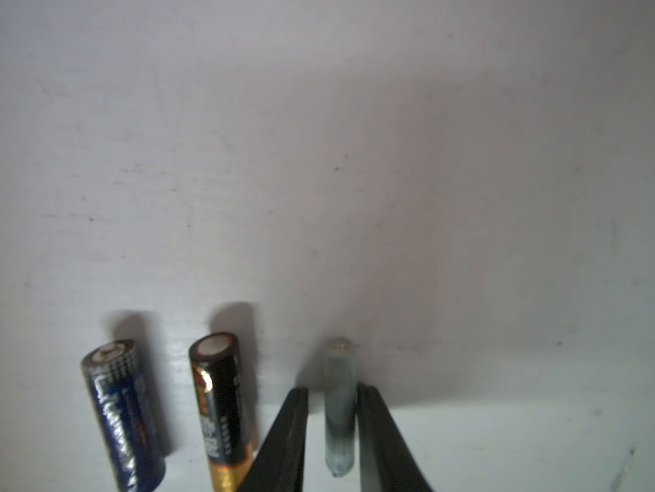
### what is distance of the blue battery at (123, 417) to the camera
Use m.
0.082 m

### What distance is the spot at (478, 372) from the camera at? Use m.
0.093 m

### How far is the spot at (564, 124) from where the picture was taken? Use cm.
7.5 cm

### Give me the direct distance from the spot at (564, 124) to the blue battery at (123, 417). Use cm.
14.8 cm

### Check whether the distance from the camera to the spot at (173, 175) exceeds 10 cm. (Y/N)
N

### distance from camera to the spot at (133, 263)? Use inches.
3.2 in

